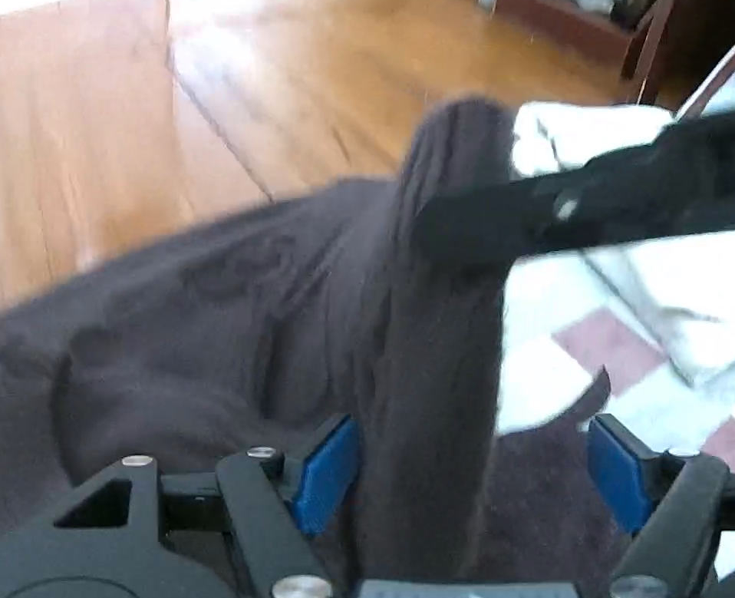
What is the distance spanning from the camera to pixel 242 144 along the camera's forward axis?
1.942ft

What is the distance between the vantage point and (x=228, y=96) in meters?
0.681

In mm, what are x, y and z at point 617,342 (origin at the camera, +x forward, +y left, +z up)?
(401, -186, -32)

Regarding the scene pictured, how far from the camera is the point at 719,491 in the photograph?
79 mm

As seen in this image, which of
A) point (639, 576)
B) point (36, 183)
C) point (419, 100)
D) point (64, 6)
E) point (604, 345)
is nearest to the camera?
point (639, 576)

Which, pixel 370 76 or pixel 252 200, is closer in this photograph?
pixel 252 200

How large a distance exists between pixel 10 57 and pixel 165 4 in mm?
344

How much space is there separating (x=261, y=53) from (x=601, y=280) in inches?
24.46

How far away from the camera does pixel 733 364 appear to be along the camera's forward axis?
15.39 inches

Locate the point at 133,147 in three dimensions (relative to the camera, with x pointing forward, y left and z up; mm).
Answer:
(574, 259, 162)

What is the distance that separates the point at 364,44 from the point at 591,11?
47.1 cm

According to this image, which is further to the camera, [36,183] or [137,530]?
[36,183]

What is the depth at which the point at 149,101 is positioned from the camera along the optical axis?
0.658 m

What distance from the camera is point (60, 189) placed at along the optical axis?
19.98 inches

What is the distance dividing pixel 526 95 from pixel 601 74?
0.232 m

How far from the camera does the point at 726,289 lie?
0.400 meters

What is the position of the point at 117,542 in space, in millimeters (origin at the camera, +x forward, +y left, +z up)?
(72, 37, -34)

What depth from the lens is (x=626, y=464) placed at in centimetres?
10.7

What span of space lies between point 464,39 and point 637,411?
2.733 feet

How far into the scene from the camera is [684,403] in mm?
360

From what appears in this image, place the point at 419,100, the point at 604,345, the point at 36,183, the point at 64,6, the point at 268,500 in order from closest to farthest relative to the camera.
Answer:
the point at 268,500 → the point at 604,345 → the point at 36,183 → the point at 419,100 → the point at 64,6

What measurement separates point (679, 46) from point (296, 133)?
1.891ft
